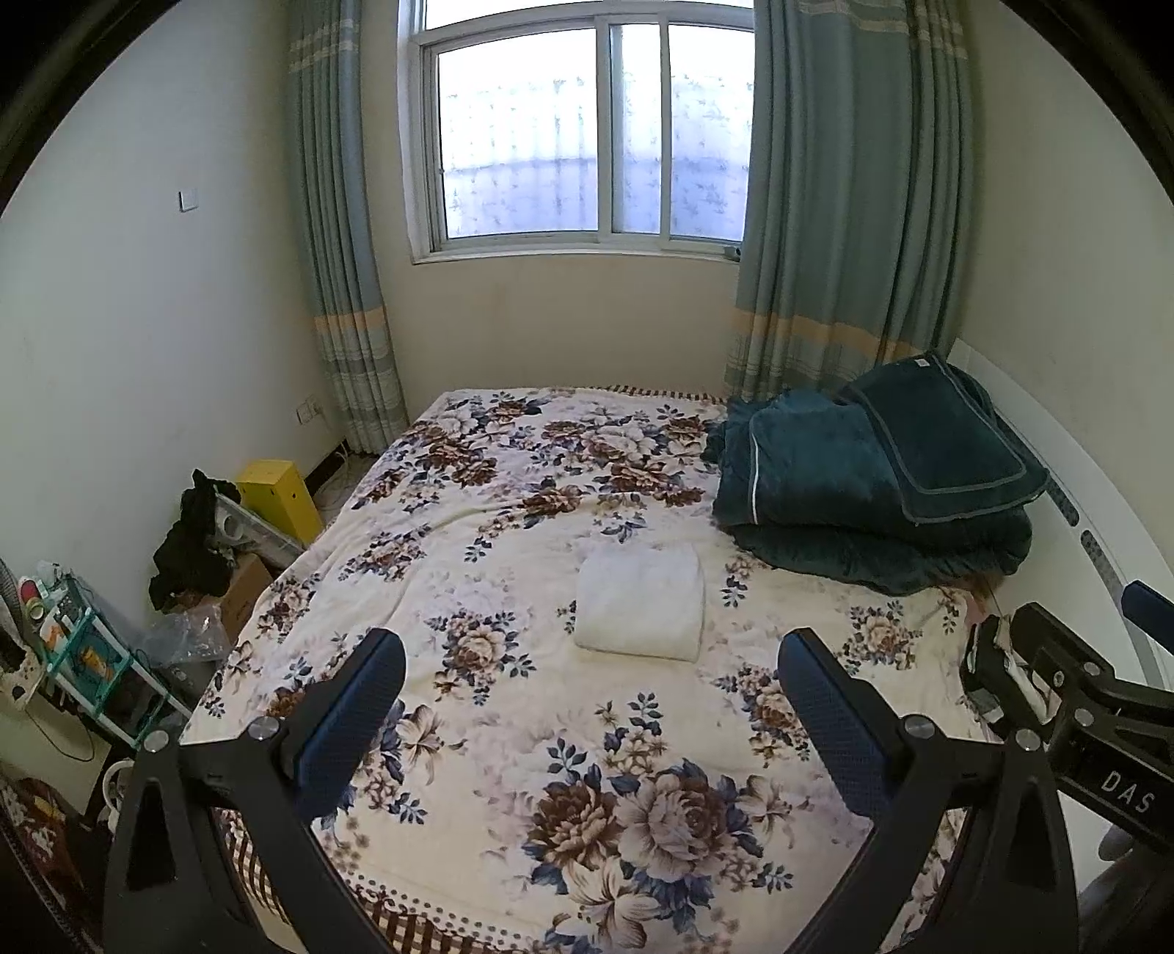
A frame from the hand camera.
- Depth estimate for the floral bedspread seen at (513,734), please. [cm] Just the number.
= 68.7
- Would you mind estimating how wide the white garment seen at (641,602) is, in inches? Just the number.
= 10.7
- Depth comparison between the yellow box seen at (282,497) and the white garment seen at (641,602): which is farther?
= yellow box
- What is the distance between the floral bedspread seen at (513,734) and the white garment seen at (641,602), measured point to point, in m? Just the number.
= 0.372
